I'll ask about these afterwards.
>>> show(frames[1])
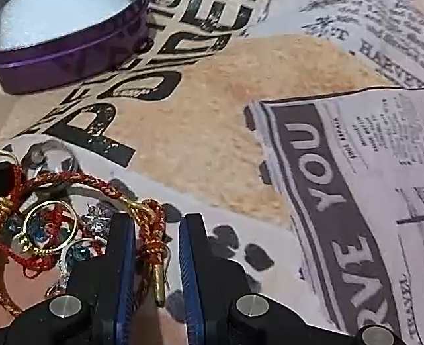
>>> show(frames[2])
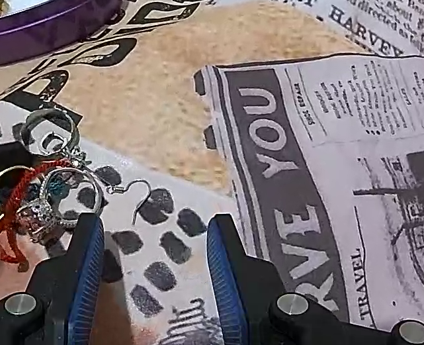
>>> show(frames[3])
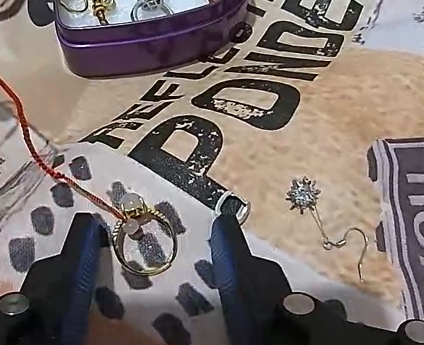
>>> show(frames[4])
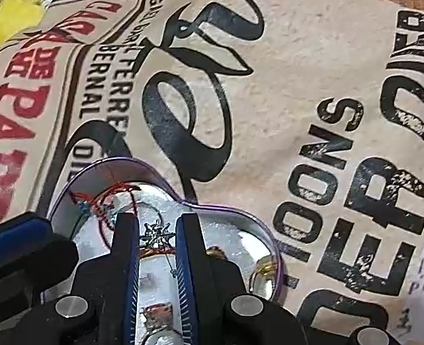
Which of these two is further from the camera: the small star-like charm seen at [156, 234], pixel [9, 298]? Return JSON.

{"result": "small star-like charm seen at [156, 234]"}

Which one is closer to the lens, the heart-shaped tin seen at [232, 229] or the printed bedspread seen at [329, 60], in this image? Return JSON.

{"result": "heart-shaped tin"}

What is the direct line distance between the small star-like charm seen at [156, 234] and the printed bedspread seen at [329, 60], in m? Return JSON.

{"result_m": 0.133}

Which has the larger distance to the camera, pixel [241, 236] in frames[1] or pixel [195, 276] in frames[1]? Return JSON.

{"result": "pixel [241, 236] in frames[1]"}

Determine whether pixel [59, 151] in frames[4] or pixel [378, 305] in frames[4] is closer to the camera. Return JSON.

{"result": "pixel [378, 305] in frames[4]"}

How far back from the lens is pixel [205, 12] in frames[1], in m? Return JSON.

{"result_m": 0.249}

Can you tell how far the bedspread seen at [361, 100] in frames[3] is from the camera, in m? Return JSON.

{"result_m": 0.151}

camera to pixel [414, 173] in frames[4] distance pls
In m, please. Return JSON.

{"result_m": 0.181}

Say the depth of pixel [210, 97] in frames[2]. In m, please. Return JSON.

{"result_m": 0.164}

